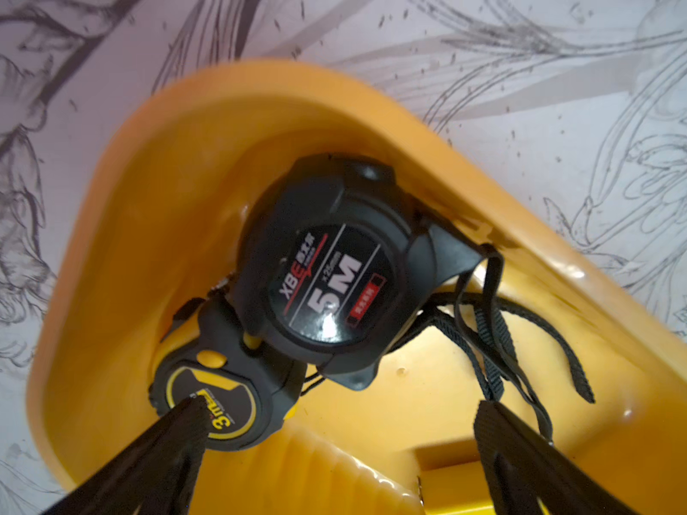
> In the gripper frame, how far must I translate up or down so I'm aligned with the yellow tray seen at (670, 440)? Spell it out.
four centimetres down
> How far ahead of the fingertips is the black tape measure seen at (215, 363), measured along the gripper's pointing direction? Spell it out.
two centimetres
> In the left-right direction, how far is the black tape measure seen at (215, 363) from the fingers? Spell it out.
five centimetres left
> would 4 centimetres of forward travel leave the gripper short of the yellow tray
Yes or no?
no
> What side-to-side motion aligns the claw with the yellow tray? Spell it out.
fourteen centimetres right
